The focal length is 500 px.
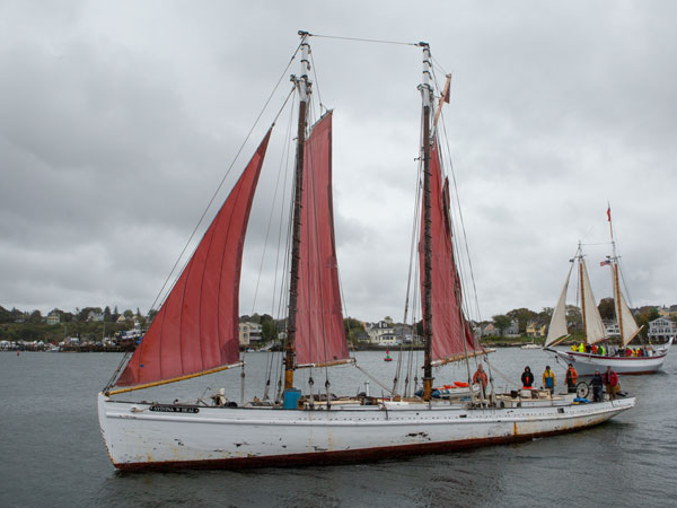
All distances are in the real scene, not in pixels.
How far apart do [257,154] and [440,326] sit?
1127 centimetres

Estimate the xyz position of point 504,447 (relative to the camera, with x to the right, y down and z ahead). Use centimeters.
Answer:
(678, 788, 2040)

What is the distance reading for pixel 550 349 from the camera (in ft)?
160

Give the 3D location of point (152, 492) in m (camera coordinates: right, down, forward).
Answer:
(-5.55, 7.14, 15.19)

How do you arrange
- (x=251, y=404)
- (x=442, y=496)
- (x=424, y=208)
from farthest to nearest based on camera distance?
(x=424, y=208) > (x=251, y=404) > (x=442, y=496)

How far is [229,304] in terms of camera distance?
58.7 feet

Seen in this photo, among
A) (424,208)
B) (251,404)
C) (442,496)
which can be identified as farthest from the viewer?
(424,208)

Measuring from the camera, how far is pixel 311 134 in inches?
810

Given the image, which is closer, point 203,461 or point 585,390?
point 203,461

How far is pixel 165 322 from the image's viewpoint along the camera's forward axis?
16479mm

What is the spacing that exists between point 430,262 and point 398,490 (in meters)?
9.45

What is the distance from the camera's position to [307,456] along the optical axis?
16991 millimetres

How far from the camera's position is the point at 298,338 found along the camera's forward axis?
1964cm

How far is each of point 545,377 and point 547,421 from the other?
14.2ft

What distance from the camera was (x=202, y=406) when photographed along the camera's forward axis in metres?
15.8

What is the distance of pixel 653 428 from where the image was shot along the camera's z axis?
24908 mm

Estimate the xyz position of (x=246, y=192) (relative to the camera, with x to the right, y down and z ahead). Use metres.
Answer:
(-3.27, -2.19, 17.98)

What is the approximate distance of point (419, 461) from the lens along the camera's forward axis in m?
18.3

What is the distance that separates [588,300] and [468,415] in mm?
41466

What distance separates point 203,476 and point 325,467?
4.02 metres

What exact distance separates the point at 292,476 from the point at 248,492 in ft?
5.48

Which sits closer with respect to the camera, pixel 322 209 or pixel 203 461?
pixel 203 461
